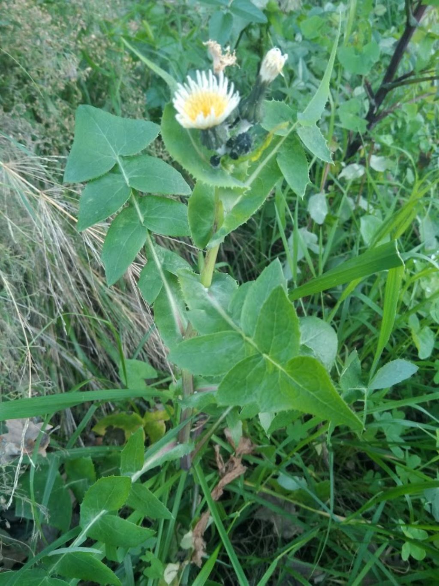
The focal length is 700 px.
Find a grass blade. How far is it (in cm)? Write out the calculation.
Position in the image: (352, 270)
Opposite edges: (289, 296), (398, 252)
Apparent size = √((398 − 289)² + (296 − 252)²) = 118 px
Real size ≈ 4.8 cm
Depth = focal length × real size ÷ apparent size = 700 × 4.8 ÷ 118 = 28.5 cm
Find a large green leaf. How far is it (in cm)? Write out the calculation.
Position in the image: (269, 353)
Opposite edges: (181, 279), (358, 428)
Apparent size = √((358 − 181)² + (428 − 279)²) = 231 px
Real size ≈ 8.1 cm
Depth = focal length × real size ÷ apparent size = 700 × 8.1 ÷ 231 = 24.5 cm
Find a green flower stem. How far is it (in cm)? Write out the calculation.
Position in the image: (192, 333)
Opposite edges: (183, 469), (216, 197)
Apparent size = √((216 − 183)² + (469 − 197)²) = 274 px
Real size ≈ 12.2 cm
Depth = focal length × real size ÷ apparent size = 700 × 12.2 ÷ 274 = 31.2 cm
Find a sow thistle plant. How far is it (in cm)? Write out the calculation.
Position in the image: (216, 206)
Opposite edges: (166, 77), (263, 419)
Apparent size = √((263 − 166)² + (419 − 77)²) = 355 px
Real size ≈ 14.2 cm
Depth = focal length × real size ÷ apparent size = 700 × 14.2 ÷ 355 = 28.0 cm
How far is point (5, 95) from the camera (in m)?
0.406
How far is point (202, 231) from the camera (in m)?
0.283
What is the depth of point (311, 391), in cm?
23.3
